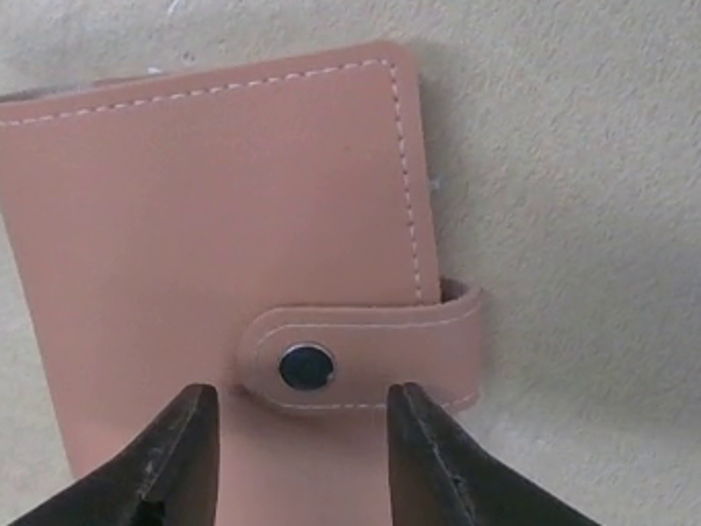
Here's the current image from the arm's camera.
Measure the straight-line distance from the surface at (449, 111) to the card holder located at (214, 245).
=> 4.8 centimeters
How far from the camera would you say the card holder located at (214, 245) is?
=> 15.3 centimeters
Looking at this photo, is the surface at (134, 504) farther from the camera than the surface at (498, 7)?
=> no
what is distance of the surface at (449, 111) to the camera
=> 16.1 centimeters
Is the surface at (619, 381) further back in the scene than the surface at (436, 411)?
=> yes
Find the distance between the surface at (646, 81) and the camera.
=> 15.7 centimeters
